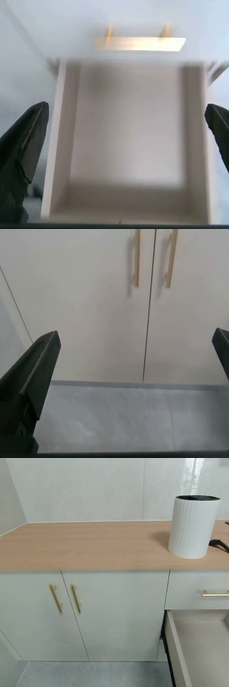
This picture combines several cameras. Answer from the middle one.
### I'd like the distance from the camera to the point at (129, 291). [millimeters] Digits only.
559

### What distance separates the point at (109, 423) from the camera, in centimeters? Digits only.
83.7

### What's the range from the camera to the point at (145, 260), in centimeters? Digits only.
49.6

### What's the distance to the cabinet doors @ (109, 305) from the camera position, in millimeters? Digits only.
594

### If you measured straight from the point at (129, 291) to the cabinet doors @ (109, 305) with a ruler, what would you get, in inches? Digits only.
2.8

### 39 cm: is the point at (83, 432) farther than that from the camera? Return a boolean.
True

